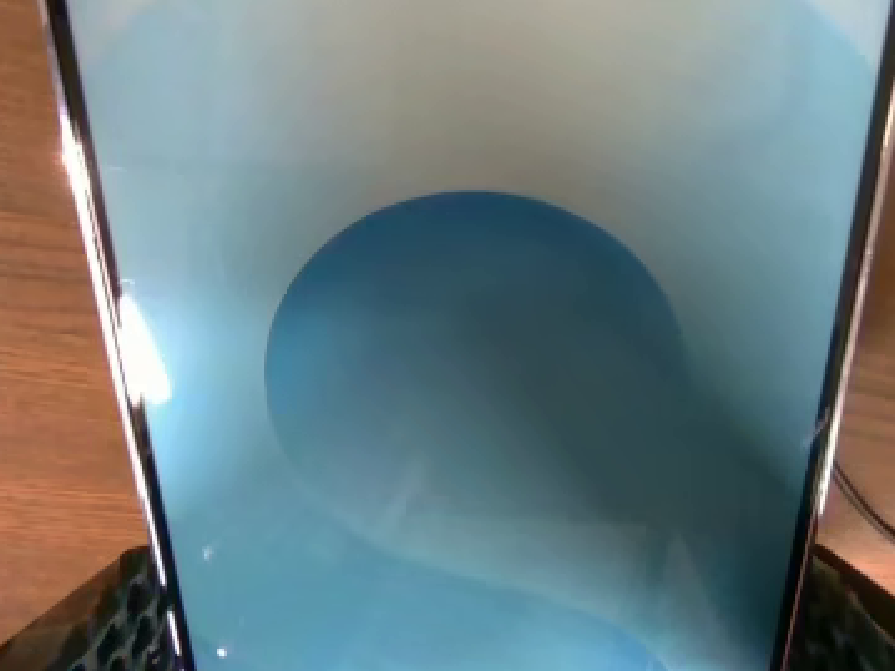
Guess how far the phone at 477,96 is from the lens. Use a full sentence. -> Relative to the camera, the phone at 477,96 sits at a depth of 69 millimetres.
